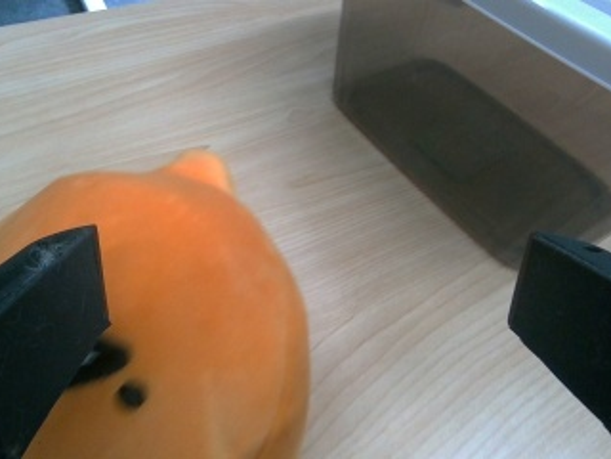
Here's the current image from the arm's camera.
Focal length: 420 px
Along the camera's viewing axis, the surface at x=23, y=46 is 31.4 centimetres out.
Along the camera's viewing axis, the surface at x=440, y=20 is 22.0 centimetres out.
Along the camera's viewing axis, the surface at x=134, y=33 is 34.1 centimetres out.
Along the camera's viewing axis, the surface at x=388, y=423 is 19.4 centimetres out.
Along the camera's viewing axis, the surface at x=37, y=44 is 31.7 centimetres out.
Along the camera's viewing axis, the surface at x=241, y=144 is 28.3 centimetres out.
